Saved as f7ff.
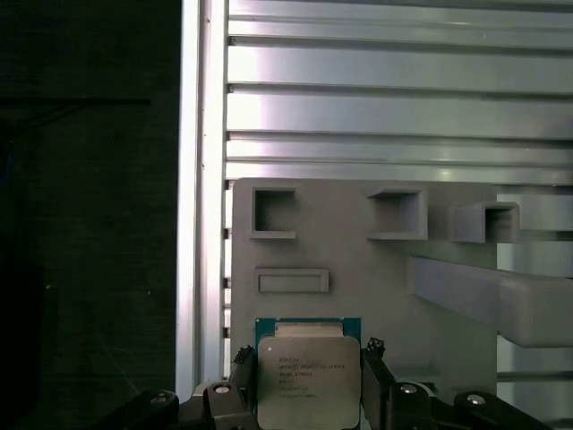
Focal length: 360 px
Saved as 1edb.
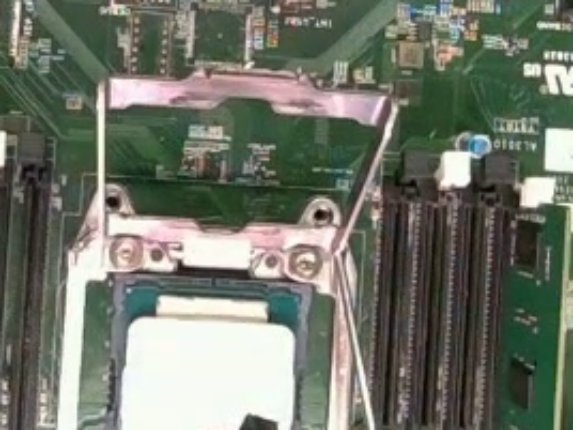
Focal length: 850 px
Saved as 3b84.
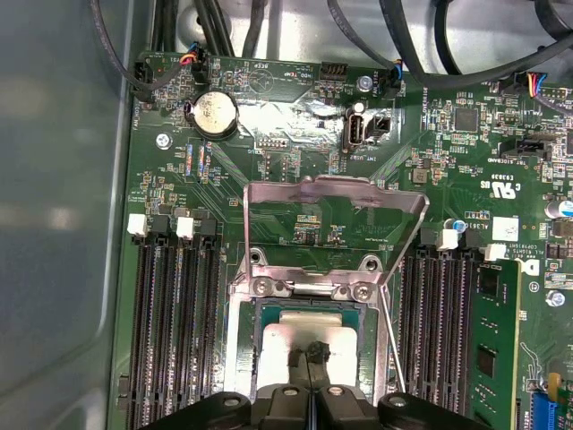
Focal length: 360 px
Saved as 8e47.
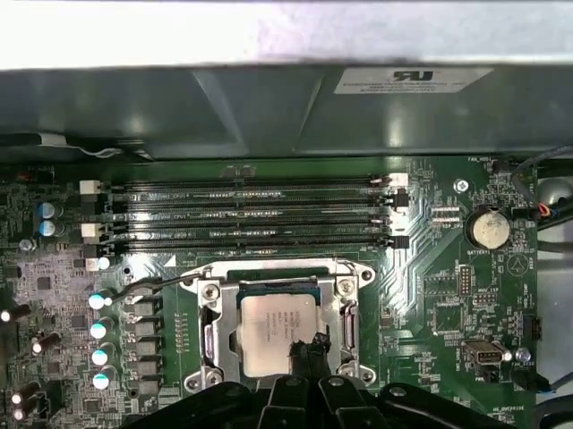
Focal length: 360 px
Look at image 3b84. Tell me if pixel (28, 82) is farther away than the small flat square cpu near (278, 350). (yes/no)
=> no
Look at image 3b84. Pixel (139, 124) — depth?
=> 6.7 in
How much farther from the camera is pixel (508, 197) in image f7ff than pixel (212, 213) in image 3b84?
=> 5.2 in
